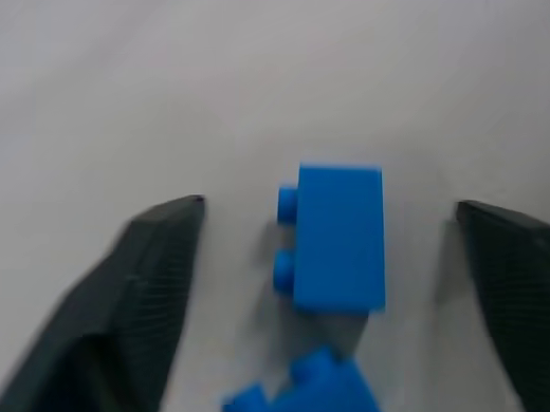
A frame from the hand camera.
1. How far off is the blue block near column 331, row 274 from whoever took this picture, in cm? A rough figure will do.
8
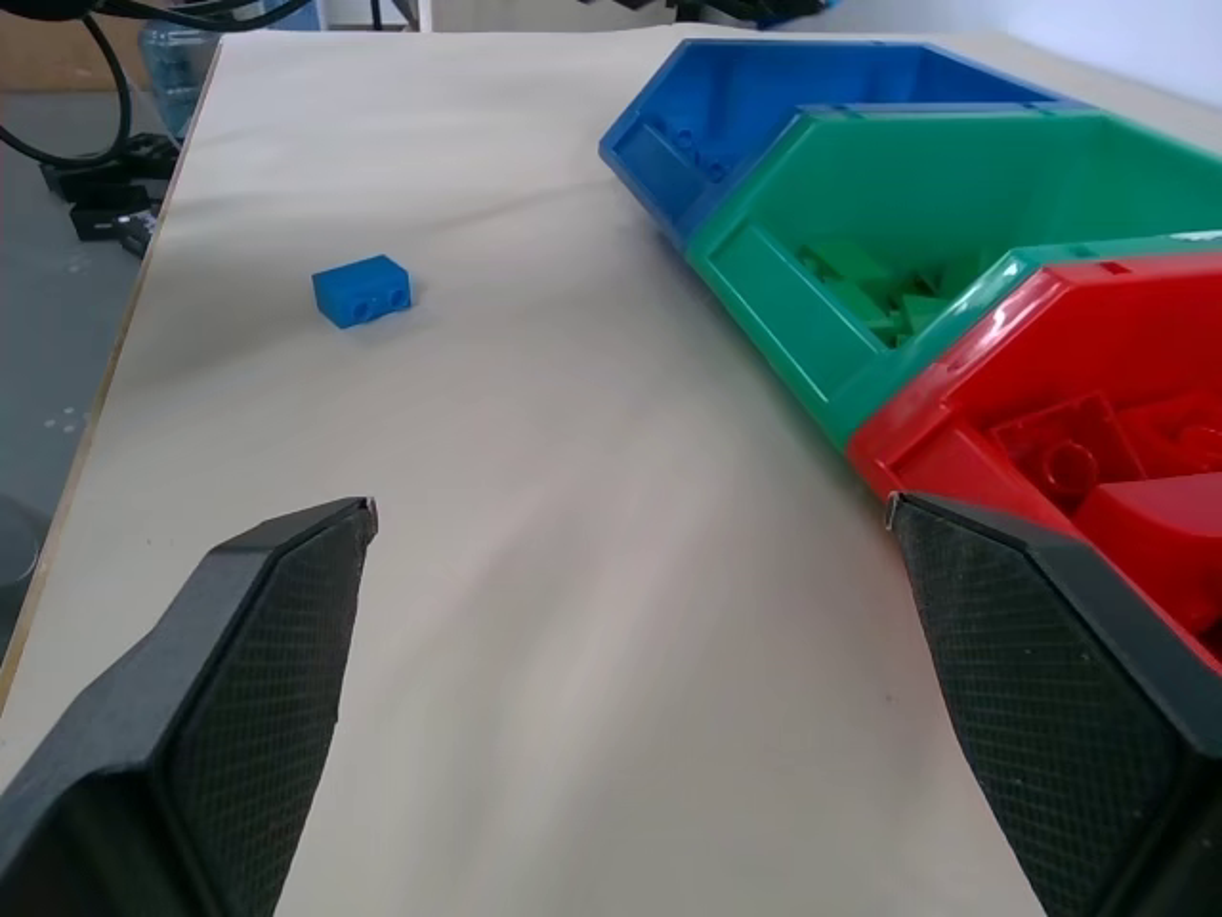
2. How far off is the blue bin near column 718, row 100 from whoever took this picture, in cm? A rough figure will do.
36
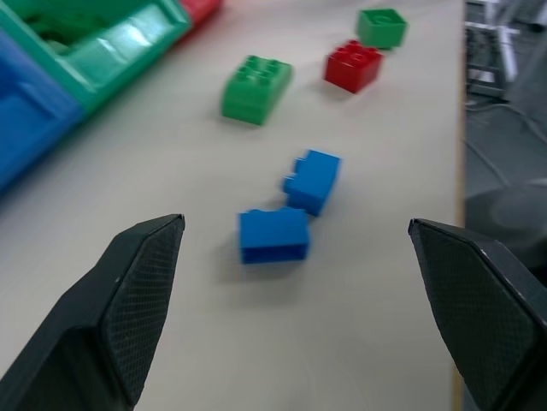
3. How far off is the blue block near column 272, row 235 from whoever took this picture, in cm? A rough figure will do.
15
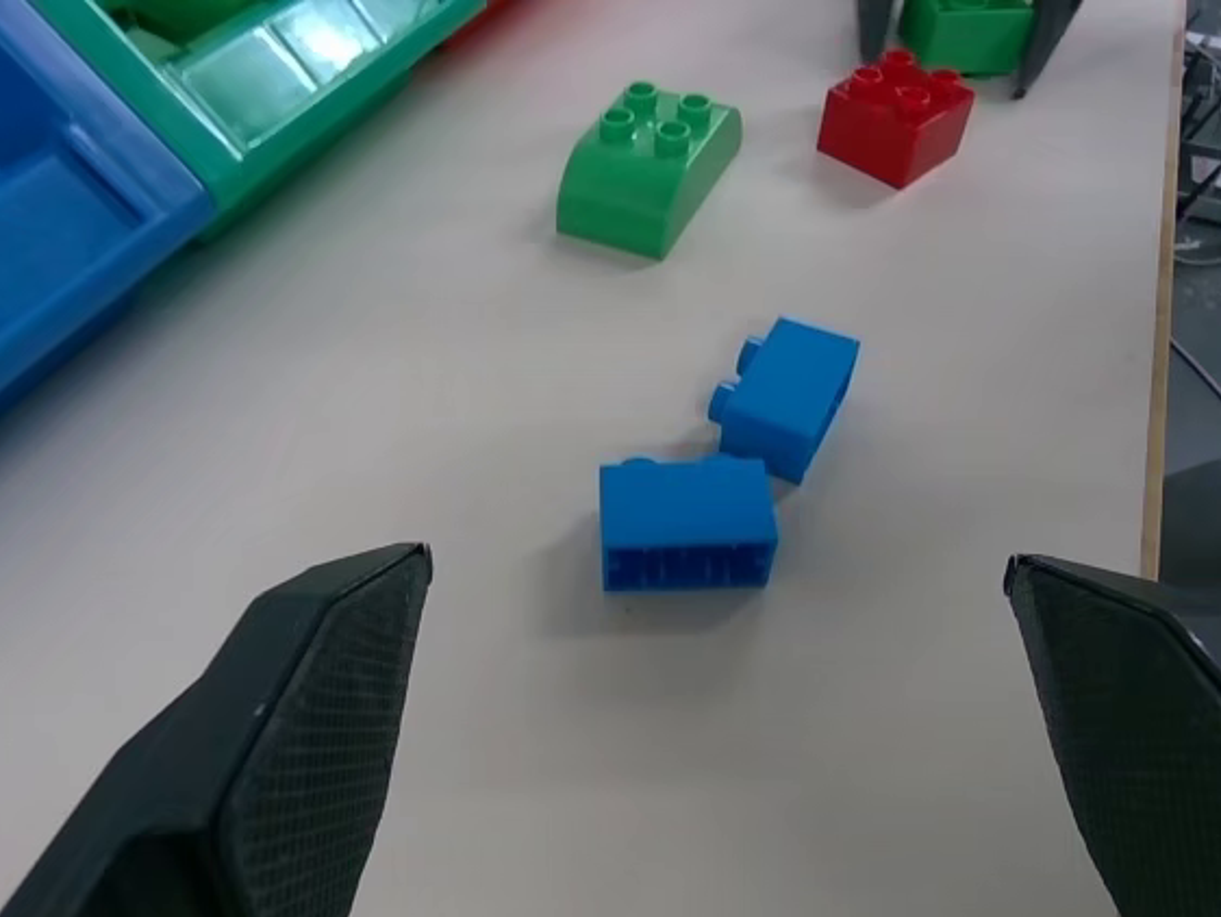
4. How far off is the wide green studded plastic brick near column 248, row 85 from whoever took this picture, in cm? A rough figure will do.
20
